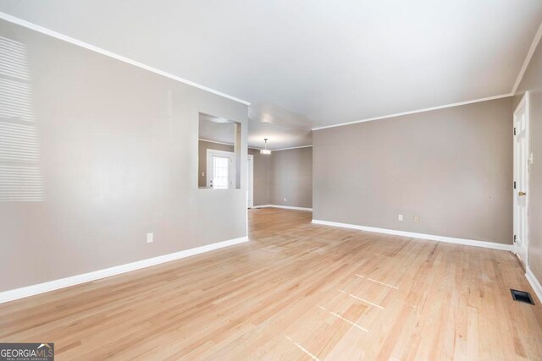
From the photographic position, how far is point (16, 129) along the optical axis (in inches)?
80.4

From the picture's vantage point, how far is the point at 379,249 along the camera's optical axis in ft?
11.7

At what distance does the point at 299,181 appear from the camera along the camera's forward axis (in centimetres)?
883

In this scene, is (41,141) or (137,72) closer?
(41,141)

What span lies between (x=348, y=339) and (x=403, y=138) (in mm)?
4264

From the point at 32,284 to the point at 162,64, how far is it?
2661mm

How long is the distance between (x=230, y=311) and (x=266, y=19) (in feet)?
8.31

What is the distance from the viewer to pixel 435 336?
1.55m

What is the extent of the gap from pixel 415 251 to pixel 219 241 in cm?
310

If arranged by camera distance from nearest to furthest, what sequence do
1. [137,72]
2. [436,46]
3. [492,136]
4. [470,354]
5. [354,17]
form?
[470,354] < [354,17] < [436,46] < [137,72] < [492,136]

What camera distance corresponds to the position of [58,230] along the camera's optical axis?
2.23 meters

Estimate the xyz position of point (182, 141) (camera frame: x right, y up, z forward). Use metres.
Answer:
(-1.27, 0.56, 3.20)

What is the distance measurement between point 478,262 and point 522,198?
102 centimetres

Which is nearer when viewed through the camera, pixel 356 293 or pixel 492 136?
pixel 356 293

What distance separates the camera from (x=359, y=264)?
2.94 m

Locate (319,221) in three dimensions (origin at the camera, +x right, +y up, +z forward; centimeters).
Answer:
(128, -109, 586)

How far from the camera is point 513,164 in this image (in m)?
3.50

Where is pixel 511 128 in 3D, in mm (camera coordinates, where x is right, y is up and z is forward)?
(3847, 841, 3582)

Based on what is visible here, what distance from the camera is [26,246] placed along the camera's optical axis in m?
2.06

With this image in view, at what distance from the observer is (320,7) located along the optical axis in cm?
183

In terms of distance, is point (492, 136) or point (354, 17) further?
point (492, 136)

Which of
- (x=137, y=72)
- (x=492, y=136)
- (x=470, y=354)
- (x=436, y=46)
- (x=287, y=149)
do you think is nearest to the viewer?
(x=470, y=354)

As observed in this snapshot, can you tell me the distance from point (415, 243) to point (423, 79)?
2.70 metres
